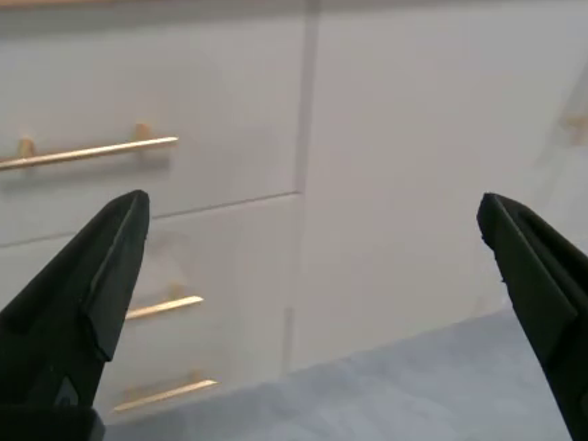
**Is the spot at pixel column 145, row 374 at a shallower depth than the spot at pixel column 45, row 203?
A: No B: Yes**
A

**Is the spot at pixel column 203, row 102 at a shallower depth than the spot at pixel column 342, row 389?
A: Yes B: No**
A

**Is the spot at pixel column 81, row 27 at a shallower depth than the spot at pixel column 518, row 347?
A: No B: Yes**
B

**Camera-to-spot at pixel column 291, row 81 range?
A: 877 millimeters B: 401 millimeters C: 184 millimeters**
B

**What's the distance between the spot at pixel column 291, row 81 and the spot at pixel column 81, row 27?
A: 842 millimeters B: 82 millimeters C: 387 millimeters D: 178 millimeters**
D

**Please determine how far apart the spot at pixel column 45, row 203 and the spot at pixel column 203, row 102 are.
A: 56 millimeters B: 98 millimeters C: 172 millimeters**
C

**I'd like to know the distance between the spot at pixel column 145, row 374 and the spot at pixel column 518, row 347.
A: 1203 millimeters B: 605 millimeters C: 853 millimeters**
C

